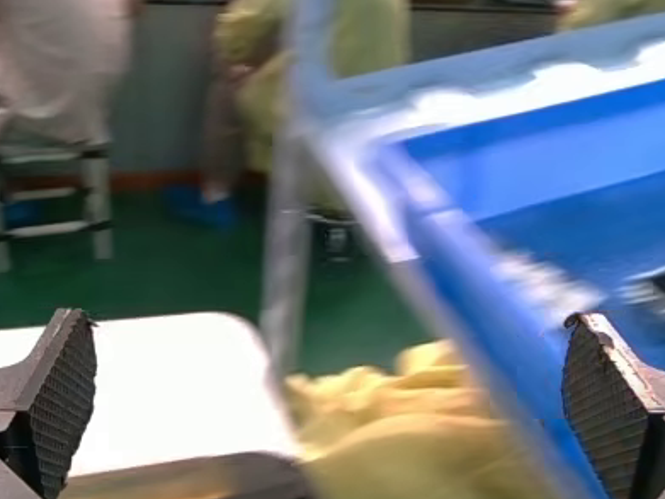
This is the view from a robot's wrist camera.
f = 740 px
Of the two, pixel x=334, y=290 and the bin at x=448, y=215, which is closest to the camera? the bin at x=448, y=215
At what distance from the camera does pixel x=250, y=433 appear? 0.69 metres
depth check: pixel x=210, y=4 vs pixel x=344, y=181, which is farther pixel x=210, y=4
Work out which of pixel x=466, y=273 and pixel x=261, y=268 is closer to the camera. pixel x=466, y=273
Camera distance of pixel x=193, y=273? 2.41 metres
